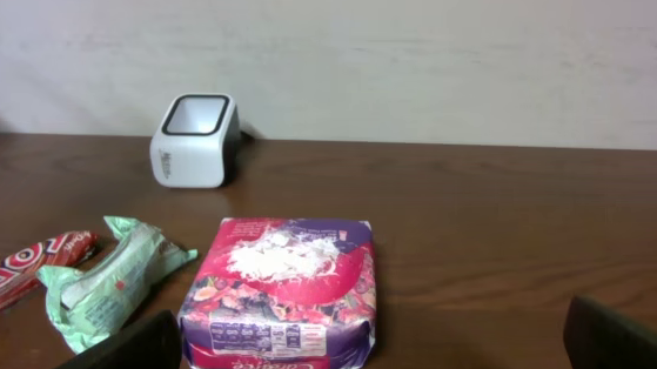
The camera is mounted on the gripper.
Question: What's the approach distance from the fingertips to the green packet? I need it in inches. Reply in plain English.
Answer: Close to 5.7 inches.

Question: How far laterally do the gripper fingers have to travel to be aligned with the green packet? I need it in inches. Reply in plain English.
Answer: Close to 7.6 inches left.

